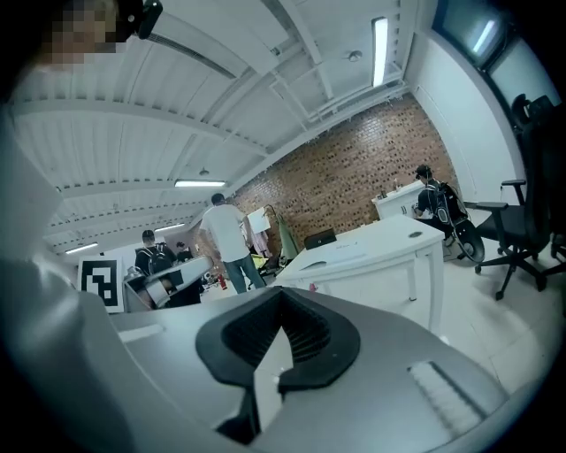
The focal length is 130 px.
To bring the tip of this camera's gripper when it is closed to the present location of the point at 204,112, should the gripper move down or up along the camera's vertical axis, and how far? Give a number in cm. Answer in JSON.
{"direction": "up", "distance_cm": 159.3}

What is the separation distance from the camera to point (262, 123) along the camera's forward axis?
214.0cm

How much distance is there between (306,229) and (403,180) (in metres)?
2.136

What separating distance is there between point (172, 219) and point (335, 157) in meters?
5.897

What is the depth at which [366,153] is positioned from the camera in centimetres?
205.7

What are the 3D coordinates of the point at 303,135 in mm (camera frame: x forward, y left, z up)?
(2533, -446, 1810)

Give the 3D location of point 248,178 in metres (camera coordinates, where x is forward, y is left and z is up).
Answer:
(3.411, 0.904, 1.143)

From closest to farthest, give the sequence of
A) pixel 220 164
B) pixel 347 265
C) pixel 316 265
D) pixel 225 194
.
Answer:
pixel 347 265 → pixel 316 265 → pixel 220 164 → pixel 225 194

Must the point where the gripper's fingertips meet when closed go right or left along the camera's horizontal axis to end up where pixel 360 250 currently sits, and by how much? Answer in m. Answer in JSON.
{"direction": "right", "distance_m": 0.376}

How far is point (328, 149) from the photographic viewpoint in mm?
2375

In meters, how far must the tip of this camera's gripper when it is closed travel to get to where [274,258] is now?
2.907

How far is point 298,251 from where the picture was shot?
2.733 m

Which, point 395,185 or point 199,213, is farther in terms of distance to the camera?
point 199,213

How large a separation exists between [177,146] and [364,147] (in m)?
3.309

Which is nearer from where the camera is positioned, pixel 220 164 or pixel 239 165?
pixel 220 164

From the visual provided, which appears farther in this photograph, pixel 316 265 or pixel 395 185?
pixel 395 185

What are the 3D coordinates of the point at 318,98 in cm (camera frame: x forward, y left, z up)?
(188.7, -66.1, 224.5)

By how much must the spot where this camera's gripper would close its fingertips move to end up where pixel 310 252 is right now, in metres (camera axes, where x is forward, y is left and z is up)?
(0.802, -0.204, -0.169)

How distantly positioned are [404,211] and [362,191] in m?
0.835

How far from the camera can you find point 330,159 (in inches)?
94.36

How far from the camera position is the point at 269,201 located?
10.605 ft

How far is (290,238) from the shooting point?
2.703m

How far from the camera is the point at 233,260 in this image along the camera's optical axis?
5.404 ft

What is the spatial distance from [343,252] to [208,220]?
159.6 centimetres

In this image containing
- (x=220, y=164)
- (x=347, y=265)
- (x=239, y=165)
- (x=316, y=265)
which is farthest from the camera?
(x=239, y=165)

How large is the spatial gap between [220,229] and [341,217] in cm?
214.8

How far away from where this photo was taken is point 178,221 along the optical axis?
4588 millimetres
